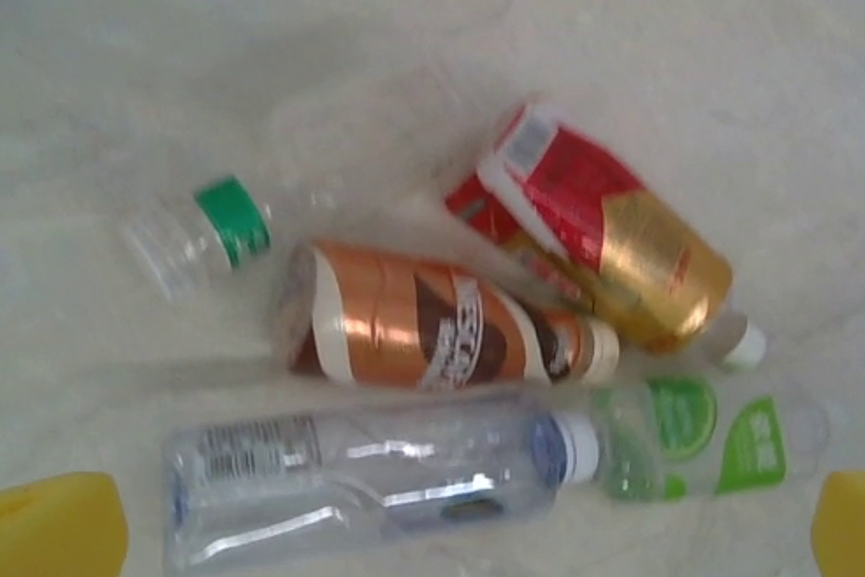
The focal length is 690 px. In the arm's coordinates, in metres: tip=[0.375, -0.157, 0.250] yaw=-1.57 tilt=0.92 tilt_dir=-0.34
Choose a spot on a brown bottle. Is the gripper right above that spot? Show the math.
Brown bottle: at (440, 328)
Going straight down, the gripper lands at: (266, 524)
Error right in the picture ≈ 0.060 m
Error up in the picture ≈ 0.075 m
Picture right, in the arm's axes = (cos(yaw), sin(yaw)) = (cos(-1.57), sin(-1.57)) = (0.001, -1.000)
Picture up, in the arm's axes = (-sin(yaw), cos(yaw)) = (1.000, 0.001)
Move = error right * picture right + error up * picture up = 0.060 * (0.001, -1.000) + 0.075 * (1.000, 0.001) = (0.075, -0.060) m
New position = tip + move = (0.375, -0.157) + (0.075, -0.060) = (0.450, -0.217) m
Length of the move = sqrt(0.075^2 + (-0.060)^2) = 0.096 m
Lined up (within 0.02 m)? 0.096 >= 0.02, so no
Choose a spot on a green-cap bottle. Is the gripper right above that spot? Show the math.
Green-cap bottle: at (208, 226)
Going straight down, the gripper lands at: (266, 524)
Error right in the picture ≈ -0.034 m
Error up in the picture ≈ 0.109 m
Picture right, in the arm's axes = (cos(yaw), sin(yaw)) = (cos(-1.57), sin(-1.57)) = (0.001, -1.000)
Picture up, in the arm's axes = (-sin(yaw), cos(yaw)) = (1.000, 0.001)
Move = error right * picture right + error up * picture up = -0.034 * (0.001, -1.000) + 0.109 * (1.000, 0.001) = (0.109, 0.034) m
New position = tip + move = (0.375, -0.157) + (0.109, 0.034) = (0.484, -0.123) m
Length of the move = sqrt(0.109^2 + 0.034^2) = 0.114 m
Lined up (within 0.02 m)? 0.114 >= 0.02, so no
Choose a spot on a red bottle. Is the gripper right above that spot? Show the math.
Red bottle: at (605, 236)
Going straight down, the gripper lands at: (266, 524)
Error right in the picture ≈ 0.138 m
Error up in the picture ≈ 0.125 m
Picture right, in the arm's axes = (cos(yaw), sin(yaw)) = (cos(-1.57), sin(-1.57)) = (0.001, -1.000)
Picture up, in the arm's axes = (-sin(yaw), cos(yaw)) = (1.000, 0.001)
Move = error right * picture right + error up * picture up = 0.138 * (0.001, -1.000) + 0.125 * (1.000, 0.001) = (0.125, -0.138) m
New position = tip + move = (0.375, -0.157) + (0.125, -0.138) = (0.500, -0.295) m
Length of the move = sqrt(0.125^2 + (-0.138)^2) = 0.186 m
Lined up (within 0.02 m)? 0.186 >= 0.02, so no
